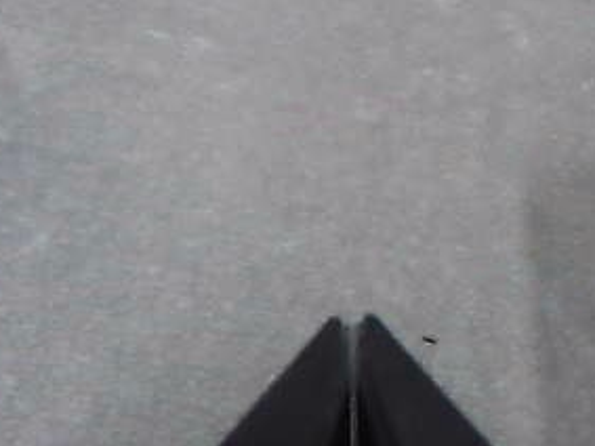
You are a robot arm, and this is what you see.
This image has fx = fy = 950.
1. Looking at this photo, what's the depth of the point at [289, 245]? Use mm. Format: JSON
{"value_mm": 297}
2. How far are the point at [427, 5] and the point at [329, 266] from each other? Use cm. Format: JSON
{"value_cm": 17.0}
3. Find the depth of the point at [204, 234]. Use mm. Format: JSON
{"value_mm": 297}
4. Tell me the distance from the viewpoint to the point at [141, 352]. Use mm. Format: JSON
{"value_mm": 263}
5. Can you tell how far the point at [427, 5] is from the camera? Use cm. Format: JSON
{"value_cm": 41.4}
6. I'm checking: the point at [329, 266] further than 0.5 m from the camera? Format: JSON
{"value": false}
